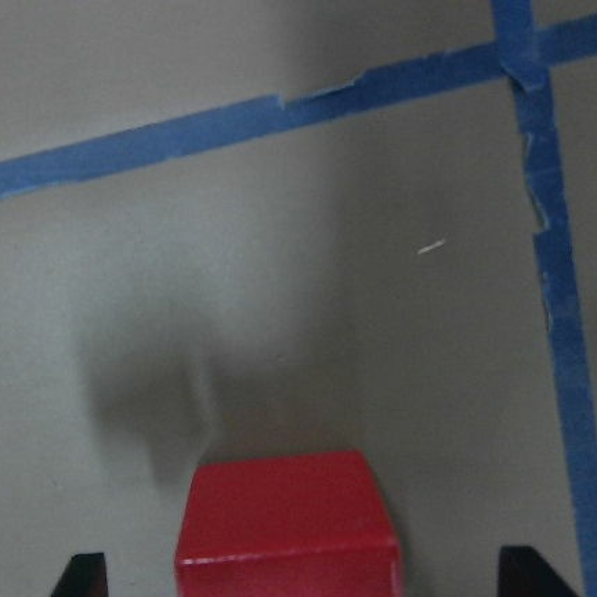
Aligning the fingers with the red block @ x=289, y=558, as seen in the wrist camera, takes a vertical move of 1.1 cm up.
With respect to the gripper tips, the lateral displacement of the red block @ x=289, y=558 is 0.3 cm left.
